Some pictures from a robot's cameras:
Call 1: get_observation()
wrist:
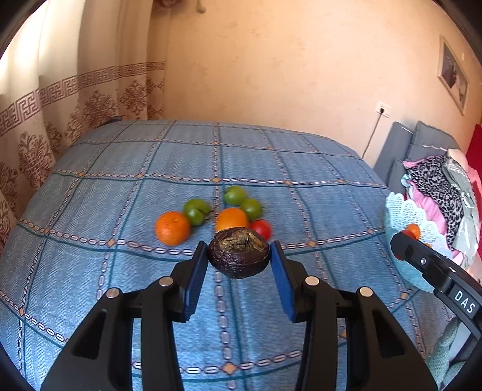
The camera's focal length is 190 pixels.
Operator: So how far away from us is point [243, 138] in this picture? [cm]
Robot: 43.5 cm
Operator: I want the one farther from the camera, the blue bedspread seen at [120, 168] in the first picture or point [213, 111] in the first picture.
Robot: point [213, 111] in the first picture
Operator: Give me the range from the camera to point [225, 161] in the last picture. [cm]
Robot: 34.0 cm
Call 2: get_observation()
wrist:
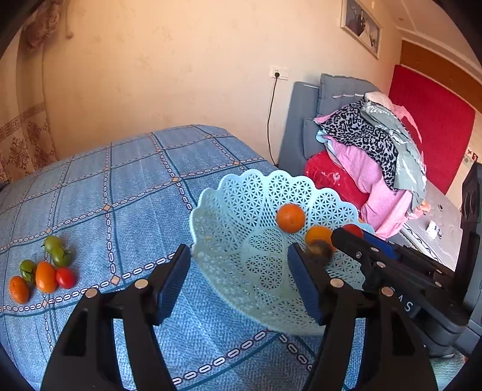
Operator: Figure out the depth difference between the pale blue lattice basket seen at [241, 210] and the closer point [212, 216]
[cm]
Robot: 3.9 cm
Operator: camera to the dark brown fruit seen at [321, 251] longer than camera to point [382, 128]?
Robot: no
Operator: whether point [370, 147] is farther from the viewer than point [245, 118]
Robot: no
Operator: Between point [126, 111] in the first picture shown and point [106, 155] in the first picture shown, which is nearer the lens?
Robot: point [106, 155] in the first picture shown
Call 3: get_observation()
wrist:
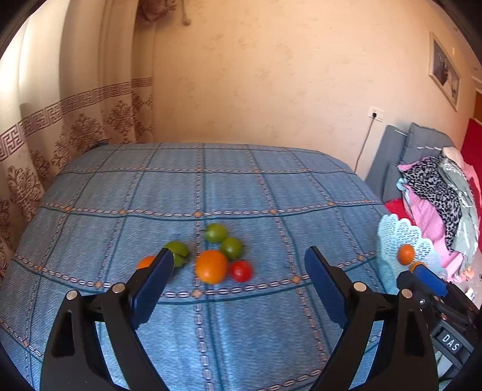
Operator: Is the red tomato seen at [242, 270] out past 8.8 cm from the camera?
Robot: yes
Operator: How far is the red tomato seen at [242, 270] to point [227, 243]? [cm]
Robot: 4.1 cm
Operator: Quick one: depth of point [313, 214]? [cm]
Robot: 31.6 cm
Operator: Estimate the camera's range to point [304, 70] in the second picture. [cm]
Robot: 117.6 cm
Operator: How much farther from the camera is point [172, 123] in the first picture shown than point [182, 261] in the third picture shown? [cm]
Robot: 25.7 cm
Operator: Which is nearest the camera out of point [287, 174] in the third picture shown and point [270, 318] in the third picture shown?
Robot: point [270, 318] in the third picture shown
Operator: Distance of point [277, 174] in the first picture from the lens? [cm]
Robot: 33.3 cm
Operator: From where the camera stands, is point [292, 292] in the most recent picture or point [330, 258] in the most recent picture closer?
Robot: point [292, 292] in the most recent picture
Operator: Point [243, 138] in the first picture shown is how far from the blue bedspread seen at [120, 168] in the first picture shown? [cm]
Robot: 28.7 cm
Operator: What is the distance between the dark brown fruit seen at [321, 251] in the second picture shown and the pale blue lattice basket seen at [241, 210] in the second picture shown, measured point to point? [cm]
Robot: 11.2 cm
